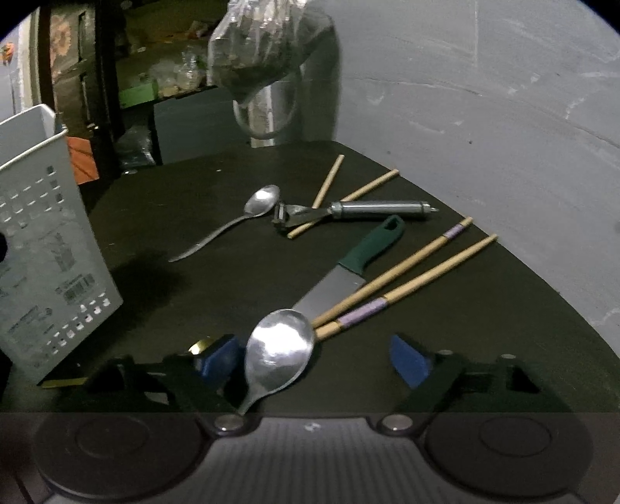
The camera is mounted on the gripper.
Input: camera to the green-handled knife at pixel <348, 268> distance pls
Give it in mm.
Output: 215 mm.
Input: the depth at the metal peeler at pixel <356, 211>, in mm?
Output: 278 mm.
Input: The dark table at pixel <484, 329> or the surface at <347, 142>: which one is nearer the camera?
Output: The dark table at pixel <484, 329>.
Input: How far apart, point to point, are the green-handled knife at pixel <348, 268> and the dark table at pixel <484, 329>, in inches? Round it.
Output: 4 in.
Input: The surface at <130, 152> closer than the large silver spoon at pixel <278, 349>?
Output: No.
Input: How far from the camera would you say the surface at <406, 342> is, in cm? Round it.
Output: 12 cm.
